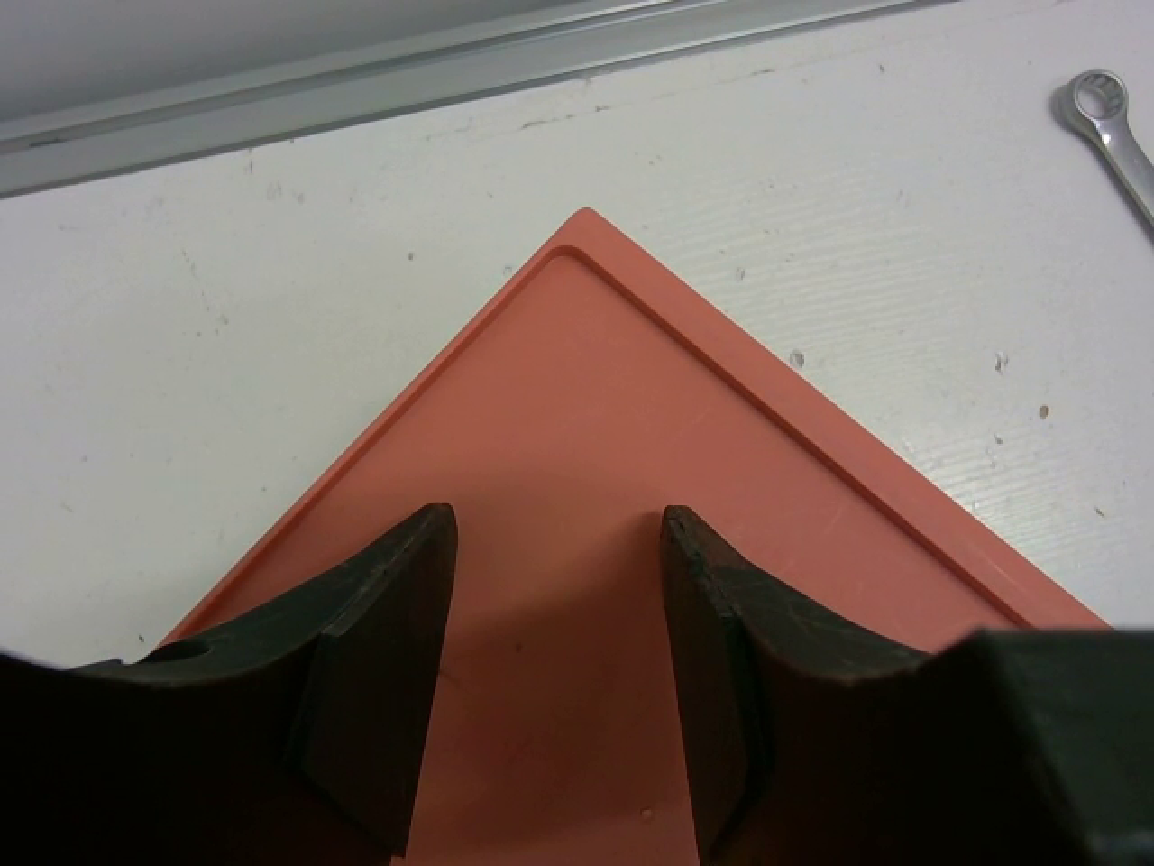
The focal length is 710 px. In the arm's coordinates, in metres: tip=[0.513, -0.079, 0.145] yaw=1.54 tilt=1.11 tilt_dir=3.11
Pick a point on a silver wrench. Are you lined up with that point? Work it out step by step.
Silver wrench: pixel (1095, 100)
Going straight down, the gripper lands at: (554, 521)
Gap right in the picture ≈ 0.250 m
Gap up in the picture ≈ 0.213 m
Picture right, in the arm's axes = (cos(yaw), sin(yaw)) = (cos(1.54), sin(1.54)) = (0.031, 1.000)
Picture up, in the arm's axes = (-sin(yaw), cos(yaw)) = (-1.000, 0.031)
Move = gap right × picture right + gap up × picture up = 0.250 × (0.031, 1.000) + 0.213 × (-1.000, 0.031) = (-0.205, 0.257) m
New position = tip + move = (0.513, -0.079) + (-0.205, 0.257) = (0.308, 0.178) m
Distance to move = √((-0.205)² + 0.257²) = 0.329 m
Lined up (within 0.02 m)? 0.329 ≥ 0.02, so no
